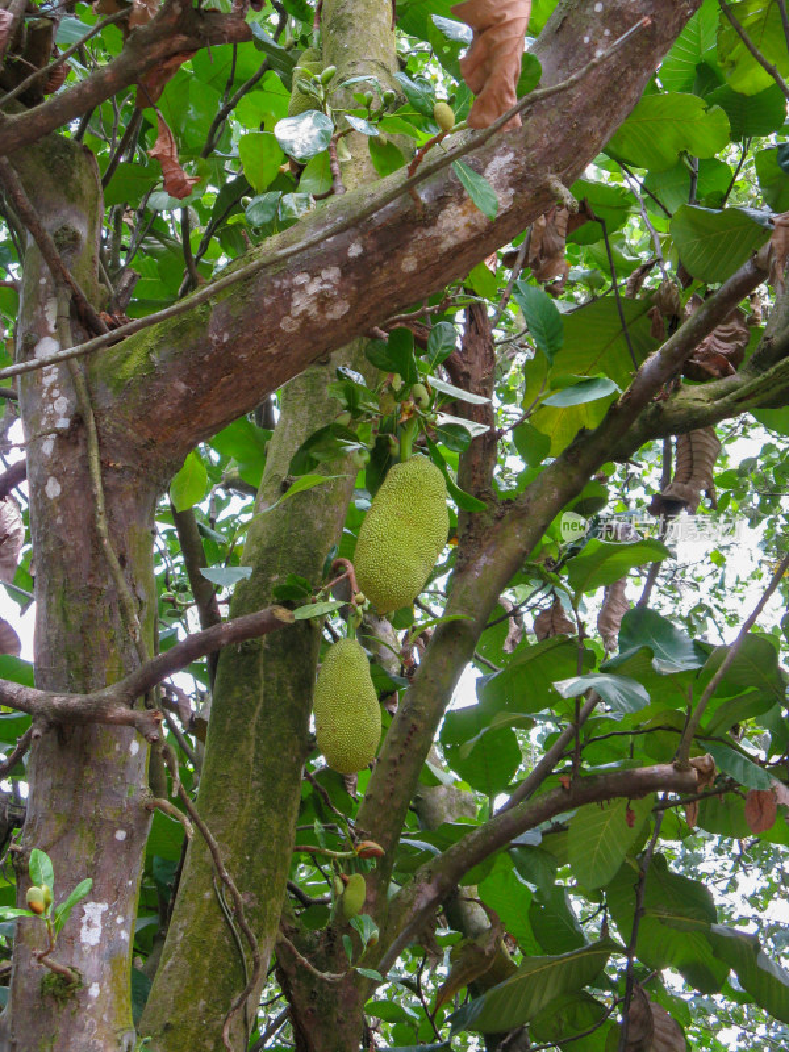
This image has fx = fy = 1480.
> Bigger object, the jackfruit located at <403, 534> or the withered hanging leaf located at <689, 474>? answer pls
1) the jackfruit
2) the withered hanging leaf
1
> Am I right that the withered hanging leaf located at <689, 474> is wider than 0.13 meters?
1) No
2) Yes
1
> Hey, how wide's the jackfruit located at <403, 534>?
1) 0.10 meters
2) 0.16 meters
2
